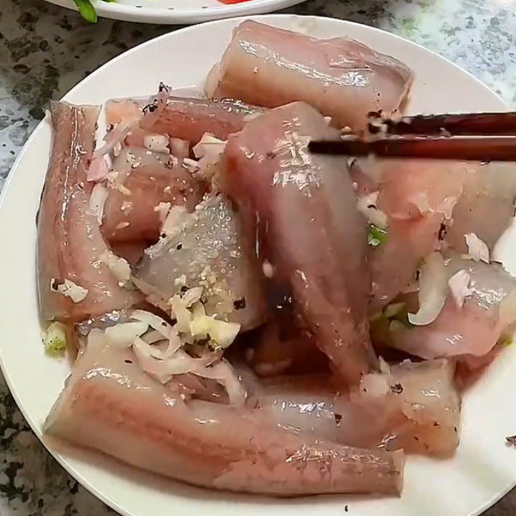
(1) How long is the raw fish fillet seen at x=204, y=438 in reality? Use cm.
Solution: approximately 13.4 centimeters
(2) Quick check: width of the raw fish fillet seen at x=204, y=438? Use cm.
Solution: approximately 3.1 centimeters
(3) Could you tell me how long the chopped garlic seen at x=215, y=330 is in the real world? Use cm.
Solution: approximately 1.9 centimeters
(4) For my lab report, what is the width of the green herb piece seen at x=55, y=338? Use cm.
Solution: approximately 0.9 centimeters
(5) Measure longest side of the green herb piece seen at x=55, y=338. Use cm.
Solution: approximately 1.3 centimeters
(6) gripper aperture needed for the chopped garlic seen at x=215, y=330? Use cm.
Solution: approximately 0.9 centimeters
